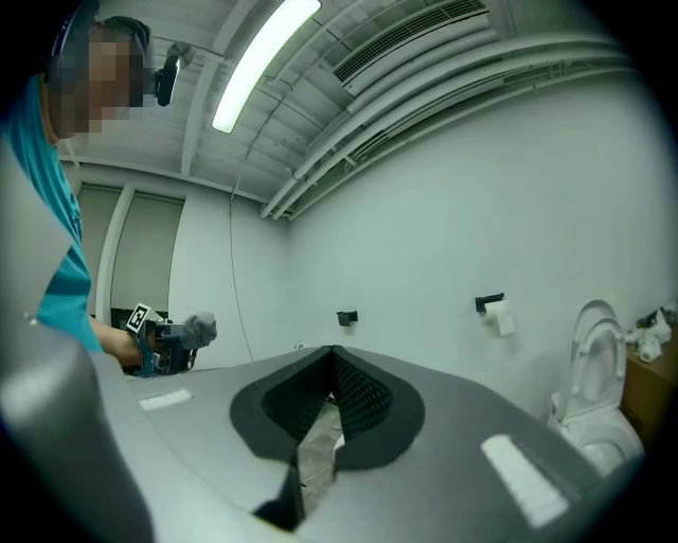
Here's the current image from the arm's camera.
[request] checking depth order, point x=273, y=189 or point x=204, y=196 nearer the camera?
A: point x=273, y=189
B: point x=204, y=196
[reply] B
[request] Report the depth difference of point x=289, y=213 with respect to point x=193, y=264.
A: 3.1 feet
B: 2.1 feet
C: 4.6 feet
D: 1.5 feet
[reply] A
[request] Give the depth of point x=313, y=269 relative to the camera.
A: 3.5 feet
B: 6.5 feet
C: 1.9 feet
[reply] B
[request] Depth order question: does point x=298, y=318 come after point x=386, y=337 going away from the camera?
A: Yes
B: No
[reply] A
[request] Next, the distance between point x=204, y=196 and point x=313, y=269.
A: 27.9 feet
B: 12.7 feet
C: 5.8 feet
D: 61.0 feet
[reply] C
